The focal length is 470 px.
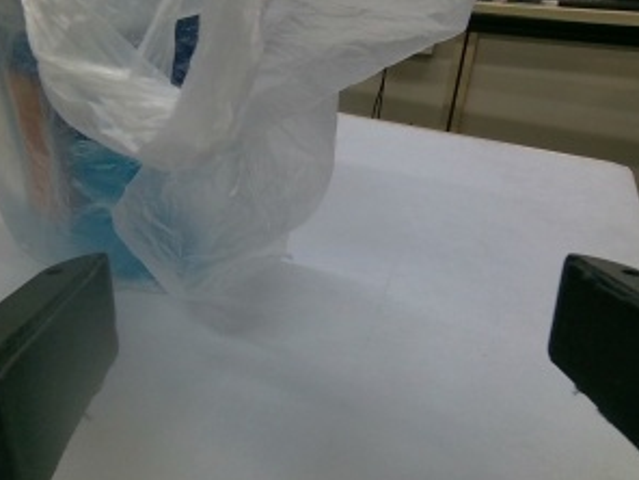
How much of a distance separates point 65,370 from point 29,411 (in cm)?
1.0

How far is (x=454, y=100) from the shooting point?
154.9cm

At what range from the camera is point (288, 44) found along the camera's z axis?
0.16m

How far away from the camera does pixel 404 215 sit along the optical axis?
35.0 centimetres

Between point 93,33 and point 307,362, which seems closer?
point 93,33

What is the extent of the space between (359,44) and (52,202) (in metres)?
0.18

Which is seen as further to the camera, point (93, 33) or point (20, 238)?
point (20, 238)

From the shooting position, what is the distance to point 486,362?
8.89 inches

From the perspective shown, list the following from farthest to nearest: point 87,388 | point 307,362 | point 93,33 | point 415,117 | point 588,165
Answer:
point 415,117 > point 588,165 > point 307,362 > point 93,33 > point 87,388

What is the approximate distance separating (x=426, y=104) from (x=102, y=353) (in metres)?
1.62

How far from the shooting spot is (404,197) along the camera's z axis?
0.38m

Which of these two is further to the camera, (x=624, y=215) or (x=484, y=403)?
(x=624, y=215)

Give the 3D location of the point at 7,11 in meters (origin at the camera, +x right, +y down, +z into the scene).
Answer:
(-0.141, -0.103, 0.202)

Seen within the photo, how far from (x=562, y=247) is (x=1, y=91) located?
34.5 cm

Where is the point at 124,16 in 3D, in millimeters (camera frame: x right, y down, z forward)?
(-82, -94, 192)

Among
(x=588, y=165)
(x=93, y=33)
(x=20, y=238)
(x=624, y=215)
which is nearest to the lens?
(x=93, y=33)

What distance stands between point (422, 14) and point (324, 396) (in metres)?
0.15

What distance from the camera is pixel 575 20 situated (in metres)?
1.03

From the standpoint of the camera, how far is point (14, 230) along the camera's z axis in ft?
0.87

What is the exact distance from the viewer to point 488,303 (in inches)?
10.40

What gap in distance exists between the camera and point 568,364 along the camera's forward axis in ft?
0.30

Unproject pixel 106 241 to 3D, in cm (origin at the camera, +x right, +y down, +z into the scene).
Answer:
(-11.6, 0.1, 24.9)

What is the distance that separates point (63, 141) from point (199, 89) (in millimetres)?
117
